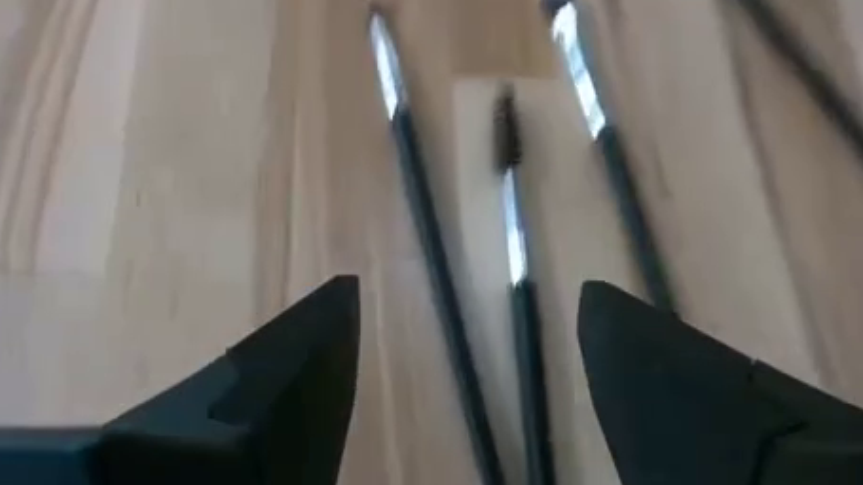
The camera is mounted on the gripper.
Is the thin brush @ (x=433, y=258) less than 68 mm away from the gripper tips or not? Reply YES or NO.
YES.

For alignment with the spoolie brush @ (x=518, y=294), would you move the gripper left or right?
Confirmed: right.

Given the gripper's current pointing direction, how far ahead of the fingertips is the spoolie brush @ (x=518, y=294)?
1.7 in ahead.

